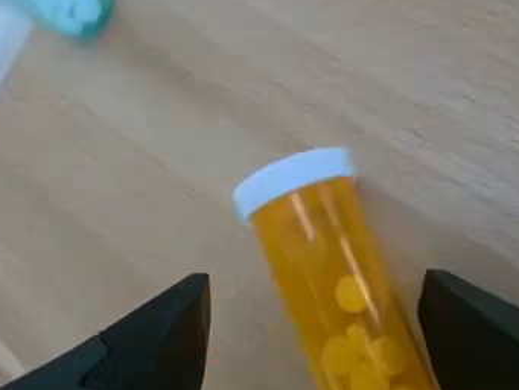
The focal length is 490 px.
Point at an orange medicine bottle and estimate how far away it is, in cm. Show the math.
Pixel: (296, 200)
Opposite edges: (298, 332), (394, 295)
Size in pixels = √((394 - 298)² + (332 - 295)²) = 103 px
Physical size ≈ 2.1 cm
Depth = focal length × physical size / size in pixels = 490 × 2.1 / 103 = 10.0 cm
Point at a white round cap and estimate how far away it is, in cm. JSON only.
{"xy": [323, 163], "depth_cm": 10.4}
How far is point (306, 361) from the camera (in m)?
0.112
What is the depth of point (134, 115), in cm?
13.7
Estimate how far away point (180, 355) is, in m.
0.081
